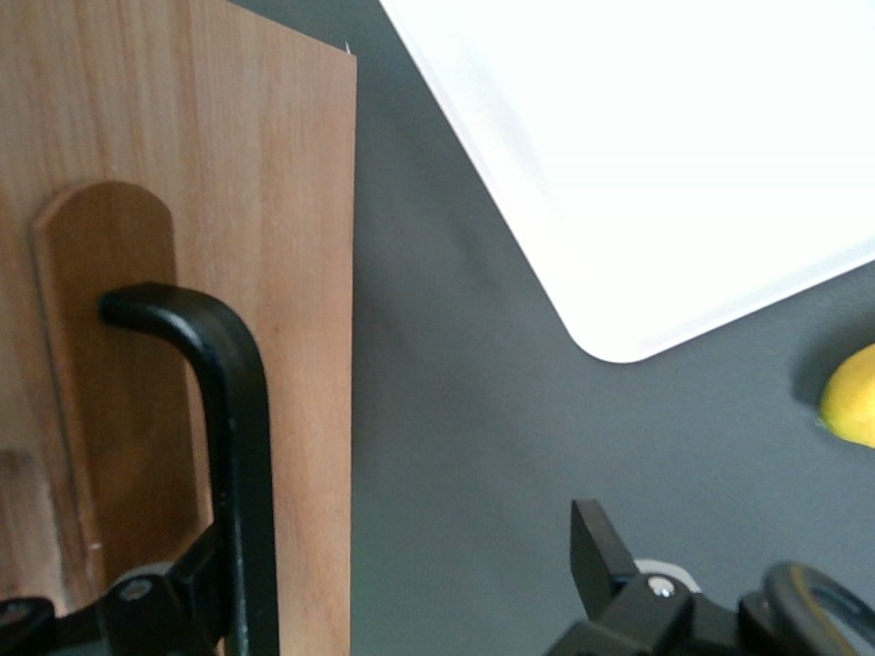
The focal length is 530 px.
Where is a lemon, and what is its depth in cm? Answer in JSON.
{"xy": [849, 392], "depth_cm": 27.5}
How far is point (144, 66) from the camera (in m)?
0.11
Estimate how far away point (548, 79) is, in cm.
31.3
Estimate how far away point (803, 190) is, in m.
0.28
